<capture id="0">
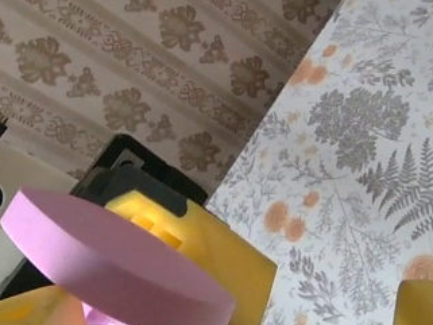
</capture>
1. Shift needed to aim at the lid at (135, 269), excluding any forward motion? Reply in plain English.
Shift 0.7 inches to the left and 0.3 inches up.
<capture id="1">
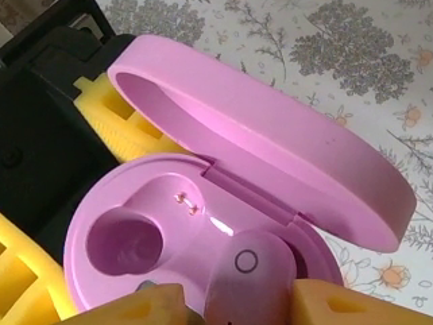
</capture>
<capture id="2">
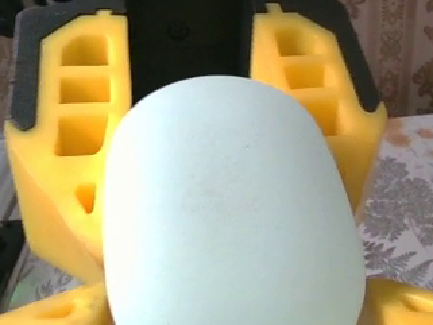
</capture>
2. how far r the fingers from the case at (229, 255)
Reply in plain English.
0.9 inches.
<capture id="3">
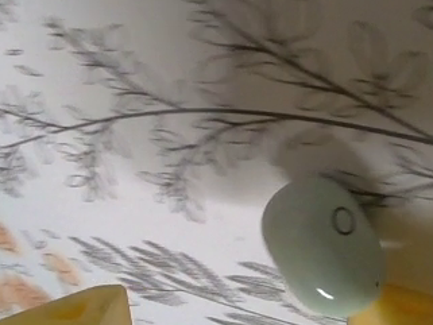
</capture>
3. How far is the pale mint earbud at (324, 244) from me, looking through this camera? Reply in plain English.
3.0 inches.
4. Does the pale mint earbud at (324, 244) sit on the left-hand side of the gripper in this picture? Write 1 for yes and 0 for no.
0
